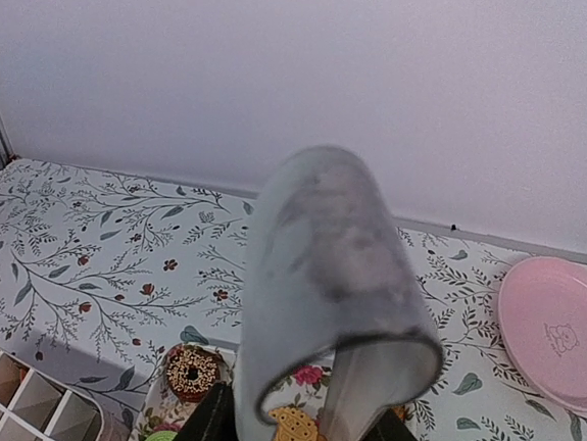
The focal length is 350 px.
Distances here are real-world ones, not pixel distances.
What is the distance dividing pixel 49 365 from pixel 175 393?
14.0cm

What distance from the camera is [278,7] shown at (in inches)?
12.98

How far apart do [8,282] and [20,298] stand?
4.2cm

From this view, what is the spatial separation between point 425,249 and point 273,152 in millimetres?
227

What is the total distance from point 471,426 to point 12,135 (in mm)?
886

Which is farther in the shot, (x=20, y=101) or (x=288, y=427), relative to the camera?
(x=20, y=101)

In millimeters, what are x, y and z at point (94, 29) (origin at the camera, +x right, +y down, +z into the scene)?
(-278, -269, 382)

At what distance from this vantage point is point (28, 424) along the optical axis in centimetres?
17.2

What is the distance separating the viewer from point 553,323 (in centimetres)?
29.8

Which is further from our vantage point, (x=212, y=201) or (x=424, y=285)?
(x=212, y=201)

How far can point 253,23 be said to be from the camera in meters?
0.35

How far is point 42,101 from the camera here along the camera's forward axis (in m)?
0.48

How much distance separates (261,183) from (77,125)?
341mm

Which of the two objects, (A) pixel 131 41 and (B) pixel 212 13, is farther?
(A) pixel 131 41

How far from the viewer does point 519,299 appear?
1.046ft

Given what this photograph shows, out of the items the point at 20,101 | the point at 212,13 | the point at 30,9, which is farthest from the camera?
the point at 20,101

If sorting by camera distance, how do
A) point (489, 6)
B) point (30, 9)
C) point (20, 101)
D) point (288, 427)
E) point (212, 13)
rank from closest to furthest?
point (288, 427) → point (489, 6) → point (212, 13) → point (30, 9) → point (20, 101)

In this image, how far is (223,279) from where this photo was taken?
14.08 inches

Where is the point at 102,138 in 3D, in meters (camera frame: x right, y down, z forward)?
(-0.312, -0.134, 0.501)

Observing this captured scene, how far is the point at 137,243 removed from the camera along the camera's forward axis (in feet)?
1.29

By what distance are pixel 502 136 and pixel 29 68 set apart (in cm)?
73.2

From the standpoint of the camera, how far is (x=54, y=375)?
253 mm

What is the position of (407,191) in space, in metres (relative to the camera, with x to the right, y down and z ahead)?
(0.148, -0.037, 0.434)
